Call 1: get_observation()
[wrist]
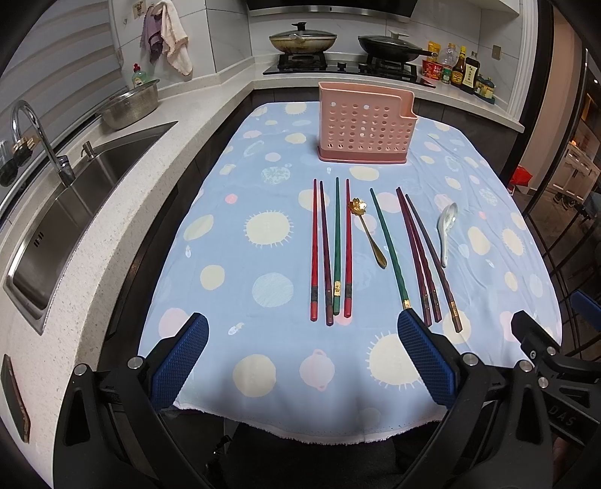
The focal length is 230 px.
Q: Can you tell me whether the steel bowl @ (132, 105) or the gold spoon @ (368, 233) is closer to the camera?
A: gold spoon
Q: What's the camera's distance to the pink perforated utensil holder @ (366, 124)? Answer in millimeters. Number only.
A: 358
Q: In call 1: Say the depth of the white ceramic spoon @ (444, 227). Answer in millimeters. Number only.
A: 315
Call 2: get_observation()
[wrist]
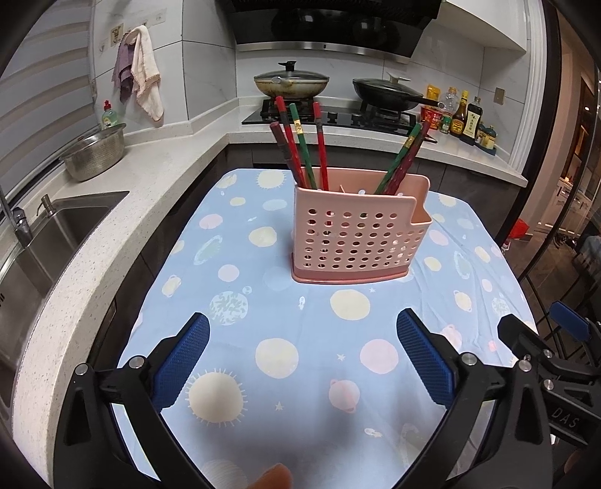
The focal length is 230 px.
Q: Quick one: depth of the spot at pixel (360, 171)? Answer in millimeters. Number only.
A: 279
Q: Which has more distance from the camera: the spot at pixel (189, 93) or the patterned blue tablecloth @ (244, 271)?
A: spot at pixel (189, 93)
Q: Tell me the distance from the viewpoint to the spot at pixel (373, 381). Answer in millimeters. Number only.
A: 220
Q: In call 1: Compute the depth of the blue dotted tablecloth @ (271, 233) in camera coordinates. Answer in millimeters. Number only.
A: 317
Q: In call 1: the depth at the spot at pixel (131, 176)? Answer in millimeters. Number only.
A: 333
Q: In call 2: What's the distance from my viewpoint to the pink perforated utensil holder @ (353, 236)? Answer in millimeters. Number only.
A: 270
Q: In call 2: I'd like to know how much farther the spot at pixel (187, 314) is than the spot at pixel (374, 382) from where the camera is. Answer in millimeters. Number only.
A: 49
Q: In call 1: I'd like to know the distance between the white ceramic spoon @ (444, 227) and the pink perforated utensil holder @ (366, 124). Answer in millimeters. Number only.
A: 219
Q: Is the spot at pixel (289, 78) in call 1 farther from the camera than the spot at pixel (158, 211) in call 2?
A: Yes
